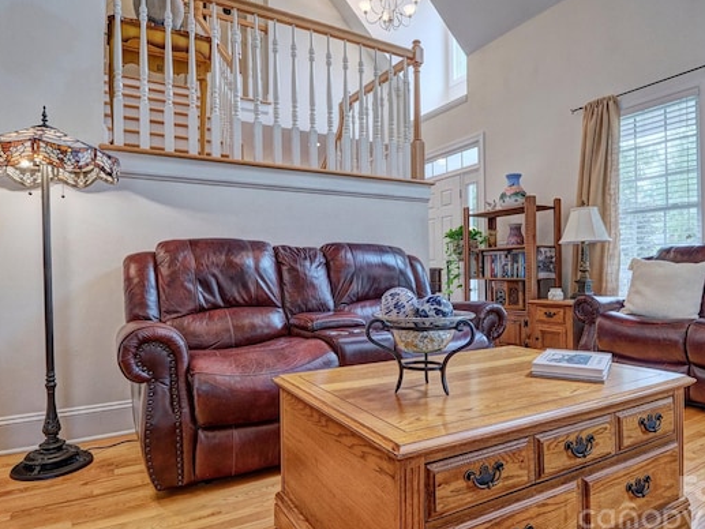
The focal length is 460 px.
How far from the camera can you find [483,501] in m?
1.03

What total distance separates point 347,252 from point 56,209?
1583mm

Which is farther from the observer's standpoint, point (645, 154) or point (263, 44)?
point (263, 44)

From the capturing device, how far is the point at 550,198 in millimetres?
4538

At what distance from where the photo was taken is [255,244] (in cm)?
272

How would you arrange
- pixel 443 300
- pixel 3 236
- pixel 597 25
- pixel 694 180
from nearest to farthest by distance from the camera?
pixel 443 300, pixel 3 236, pixel 694 180, pixel 597 25

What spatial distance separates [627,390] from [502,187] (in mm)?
4143

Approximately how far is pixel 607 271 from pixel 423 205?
1.72m

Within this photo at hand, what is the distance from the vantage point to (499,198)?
15.8ft

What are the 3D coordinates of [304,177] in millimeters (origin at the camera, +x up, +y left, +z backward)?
(590, 319, -3161)

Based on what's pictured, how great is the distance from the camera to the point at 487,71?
5.26 m

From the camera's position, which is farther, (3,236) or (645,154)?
(645,154)

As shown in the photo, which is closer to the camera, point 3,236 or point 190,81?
point 3,236

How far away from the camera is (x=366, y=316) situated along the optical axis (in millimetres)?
2762

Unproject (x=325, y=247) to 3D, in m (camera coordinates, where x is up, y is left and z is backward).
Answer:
(0.11, 0.17, -3.00)

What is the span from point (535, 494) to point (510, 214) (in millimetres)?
3851

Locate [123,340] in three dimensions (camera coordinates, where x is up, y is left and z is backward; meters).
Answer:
(-0.27, 0.83, -1.73)

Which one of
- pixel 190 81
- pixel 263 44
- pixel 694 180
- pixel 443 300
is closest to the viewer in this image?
pixel 443 300

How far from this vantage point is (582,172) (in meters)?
4.07

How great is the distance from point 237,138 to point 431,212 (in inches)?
150

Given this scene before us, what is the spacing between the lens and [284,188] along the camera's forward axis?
311 centimetres

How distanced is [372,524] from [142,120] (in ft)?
8.36

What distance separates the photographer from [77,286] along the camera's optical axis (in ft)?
8.36
